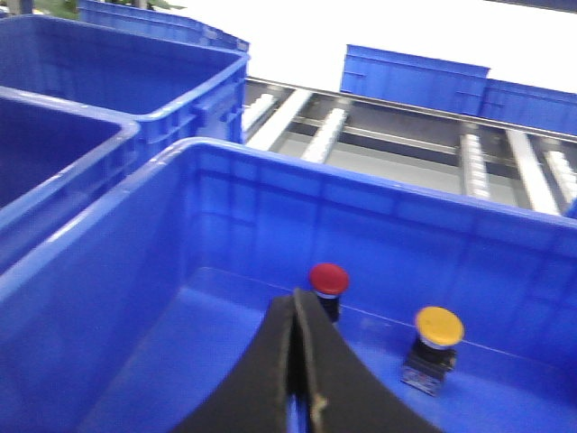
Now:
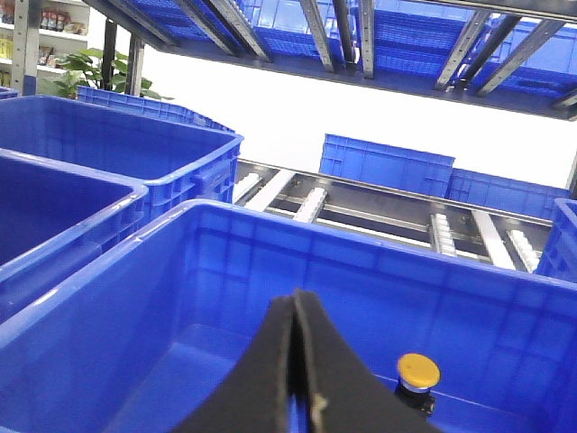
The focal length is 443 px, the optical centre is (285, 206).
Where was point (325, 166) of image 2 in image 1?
[347, 82]
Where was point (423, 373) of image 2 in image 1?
[444, 329]
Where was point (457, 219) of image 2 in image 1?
[490, 140]
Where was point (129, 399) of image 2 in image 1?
[134, 350]
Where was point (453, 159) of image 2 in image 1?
[487, 69]
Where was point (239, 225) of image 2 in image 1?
[241, 166]
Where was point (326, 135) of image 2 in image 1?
[348, 46]
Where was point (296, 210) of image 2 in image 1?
[313, 134]
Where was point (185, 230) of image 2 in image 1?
[182, 173]
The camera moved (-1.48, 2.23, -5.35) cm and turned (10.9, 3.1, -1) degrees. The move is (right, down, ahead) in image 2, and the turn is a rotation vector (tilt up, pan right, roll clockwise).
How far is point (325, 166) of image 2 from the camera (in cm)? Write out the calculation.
Same point in image 1: (347, 82)
Lens distortion: small
Corrected for the turn = (347, 82) rotated by (-10.9, -3.1, 1) degrees = (322, 171)
Shift in y = 171 − 166 = 5 px, too small to triangulate
Depth by eye ≈ 152.2 cm
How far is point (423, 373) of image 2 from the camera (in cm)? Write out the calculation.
Same point in image 1: (444, 329)
Lens distortion: small
Corrected for the turn = (444, 329) rotated by (-10.9, -3.1, 1) degrees = (425, 426)
Shift in y = 426 − 373 = 53 px
Pixels from centre = 426 − 206 = 220 px
Depth = (focal length × move down − pixels from centre × move ahead) / shift = (443 × 2.23 − 220 × (-5.35)) / 53 = (987.89 − (-1177)) / 53 = 2164.89 / 53 = 40.8 cm
